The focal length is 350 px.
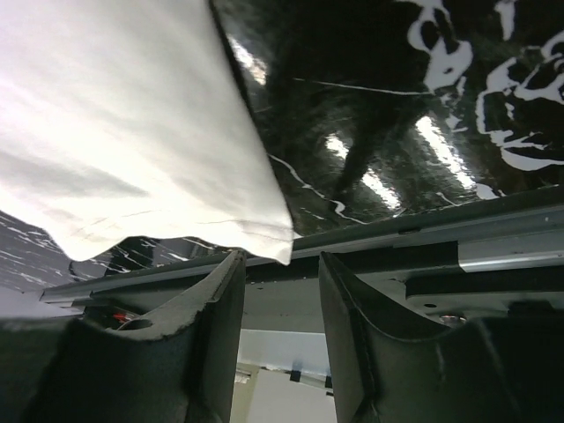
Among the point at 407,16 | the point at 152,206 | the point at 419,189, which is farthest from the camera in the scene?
the point at 152,206

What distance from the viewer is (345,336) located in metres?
0.090

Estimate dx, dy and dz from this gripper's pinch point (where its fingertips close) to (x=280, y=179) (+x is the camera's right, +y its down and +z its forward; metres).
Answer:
(0.000, -0.032, -0.024)

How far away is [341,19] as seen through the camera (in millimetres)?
70

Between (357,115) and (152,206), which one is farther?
(152,206)

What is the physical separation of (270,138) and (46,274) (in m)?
0.441

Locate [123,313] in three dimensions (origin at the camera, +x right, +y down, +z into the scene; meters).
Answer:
(-0.231, 0.140, 0.490)

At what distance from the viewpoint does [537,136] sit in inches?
3.31

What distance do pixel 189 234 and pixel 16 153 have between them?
7.7 cm

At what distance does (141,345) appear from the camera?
1.73 inches

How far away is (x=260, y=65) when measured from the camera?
0.274ft

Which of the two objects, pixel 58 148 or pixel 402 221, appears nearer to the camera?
pixel 58 148

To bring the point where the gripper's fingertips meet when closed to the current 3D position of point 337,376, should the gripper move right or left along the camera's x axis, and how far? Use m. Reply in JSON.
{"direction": "right", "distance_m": 0.017}

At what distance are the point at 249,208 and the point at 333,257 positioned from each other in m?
0.039

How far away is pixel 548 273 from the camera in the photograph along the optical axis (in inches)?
5.39

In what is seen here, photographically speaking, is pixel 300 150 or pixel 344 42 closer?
pixel 344 42

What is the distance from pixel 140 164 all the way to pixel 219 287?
2.28 inches

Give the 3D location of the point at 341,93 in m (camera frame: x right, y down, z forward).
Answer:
(0.014, -0.030, 0.086)

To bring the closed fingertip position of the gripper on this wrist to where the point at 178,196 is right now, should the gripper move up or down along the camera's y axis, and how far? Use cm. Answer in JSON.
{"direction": "up", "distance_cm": 2.7}

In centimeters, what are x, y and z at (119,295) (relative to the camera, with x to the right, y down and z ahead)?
(-21.0, 10.2, 43.4)

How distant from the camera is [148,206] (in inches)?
5.94

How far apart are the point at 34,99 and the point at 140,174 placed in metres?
0.040

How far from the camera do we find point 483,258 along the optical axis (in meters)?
0.145

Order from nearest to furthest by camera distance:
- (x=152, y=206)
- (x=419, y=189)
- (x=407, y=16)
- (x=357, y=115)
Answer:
1. (x=407, y=16)
2. (x=357, y=115)
3. (x=419, y=189)
4. (x=152, y=206)

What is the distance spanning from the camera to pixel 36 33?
8.4 cm

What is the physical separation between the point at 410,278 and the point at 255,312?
0.185 metres

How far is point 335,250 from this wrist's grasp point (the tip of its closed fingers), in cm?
5.8
